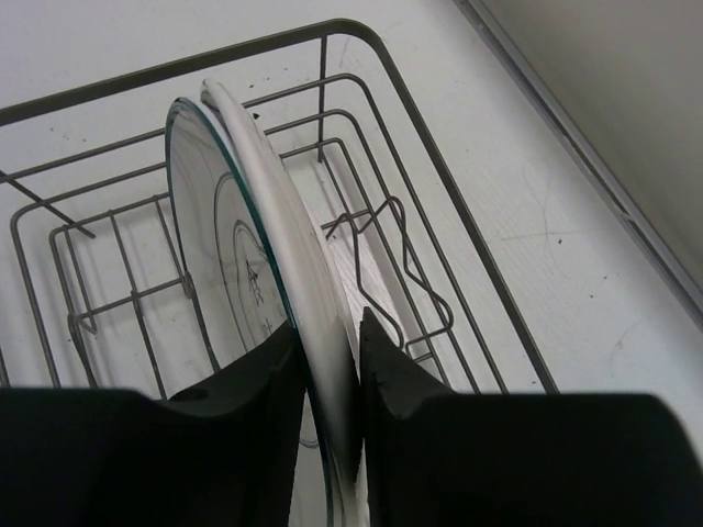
Can you tell how much farther the camera is from the spot at pixel [676, 342] than from the spot at pixel [8, 336]? Round it. Spell it out.
Answer:
five centimetres
Can you tell how far the spot at pixel [119, 119] is from the camera? Round it. Spell it out.
Answer:
thirty-three centimetres
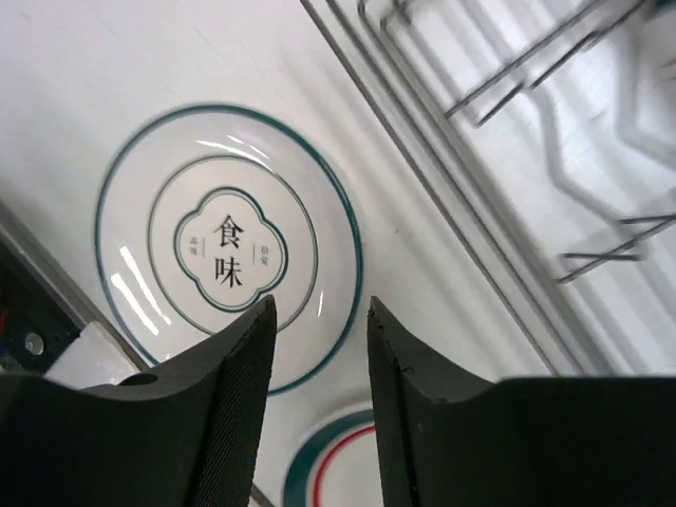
Can you tell how much farther the camera is from the spot at pixel [322, 158] than from the spot at pixel [390, 349]? Round it. Spell it out.
Answer:
seventeen centimetres
Can you tell how far the spot at pixel [282, 204] is from the camera? Round it. Spell it out.
Answer:
twenty-eight centimetres
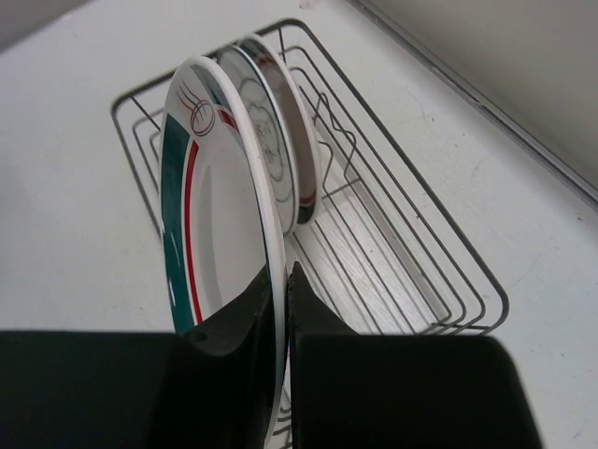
Can you tell how far the spot at pixel [513, 56] is from the camera? Round it. Spell it out.
Answer:
forty-three centimetres
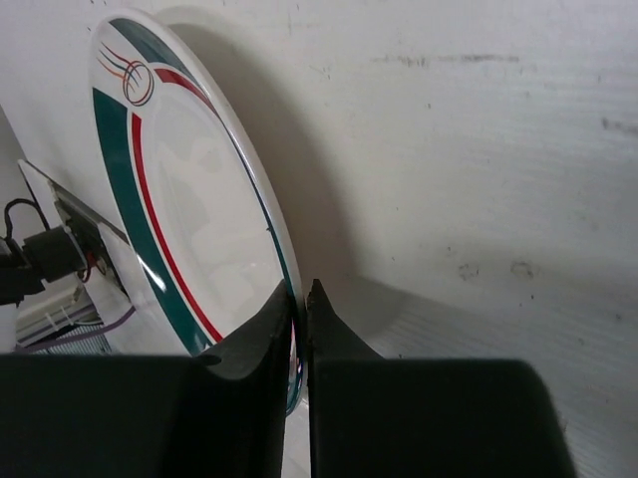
Can you tell how far the spot at pixel [399, 422] is from the camera? Round it. Spell it out.
Answer:
three centimetres
